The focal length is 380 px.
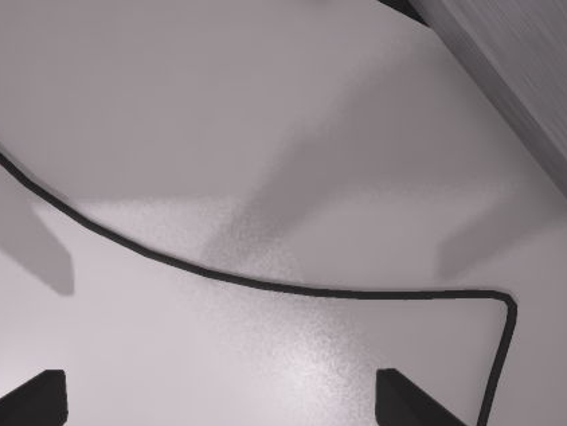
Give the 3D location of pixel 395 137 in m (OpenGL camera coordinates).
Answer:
(0.046, 0.031, -0.172)

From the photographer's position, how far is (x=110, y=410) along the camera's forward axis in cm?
15.9

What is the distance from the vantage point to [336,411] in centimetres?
17.0

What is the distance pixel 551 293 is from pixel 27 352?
23.7cm

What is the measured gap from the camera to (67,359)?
0.156 metres

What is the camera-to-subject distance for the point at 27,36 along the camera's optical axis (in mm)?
154

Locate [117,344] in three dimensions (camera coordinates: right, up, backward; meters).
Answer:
(-0.076, -0.060, -0.159)

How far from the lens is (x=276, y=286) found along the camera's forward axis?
0.163 m

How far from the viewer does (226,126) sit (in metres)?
0.164

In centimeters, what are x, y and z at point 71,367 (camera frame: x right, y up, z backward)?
(-9.7, -7.1, -15.7)

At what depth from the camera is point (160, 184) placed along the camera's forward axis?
0.161 m

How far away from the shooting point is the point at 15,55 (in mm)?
154

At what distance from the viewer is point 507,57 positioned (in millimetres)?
174
